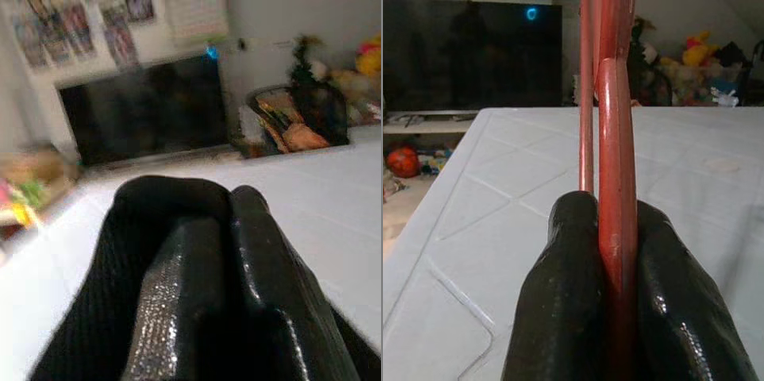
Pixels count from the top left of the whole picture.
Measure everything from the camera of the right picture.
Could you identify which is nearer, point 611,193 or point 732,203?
point 611,193

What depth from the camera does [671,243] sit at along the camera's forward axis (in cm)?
6.6

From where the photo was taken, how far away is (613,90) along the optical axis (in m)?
0.083

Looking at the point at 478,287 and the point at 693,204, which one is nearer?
the point at 478,287

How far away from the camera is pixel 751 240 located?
303mm

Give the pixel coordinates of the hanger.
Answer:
(615, 198)

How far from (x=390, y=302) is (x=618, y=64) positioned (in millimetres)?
226

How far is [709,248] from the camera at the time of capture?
289mm

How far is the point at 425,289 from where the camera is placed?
24.0 centimetres

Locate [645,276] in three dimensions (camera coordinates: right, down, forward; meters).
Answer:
(0.014, 0.016, 0.061)

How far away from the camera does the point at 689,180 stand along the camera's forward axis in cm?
42.6

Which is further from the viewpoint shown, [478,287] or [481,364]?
[478,287]

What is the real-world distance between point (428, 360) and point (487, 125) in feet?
1.720

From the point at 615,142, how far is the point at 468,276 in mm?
212

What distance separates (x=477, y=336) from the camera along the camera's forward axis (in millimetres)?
203

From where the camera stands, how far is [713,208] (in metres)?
0.359

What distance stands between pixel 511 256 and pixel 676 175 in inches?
10.30

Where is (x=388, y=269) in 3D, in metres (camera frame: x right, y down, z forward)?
(-0.143, 0.061, 0.259)
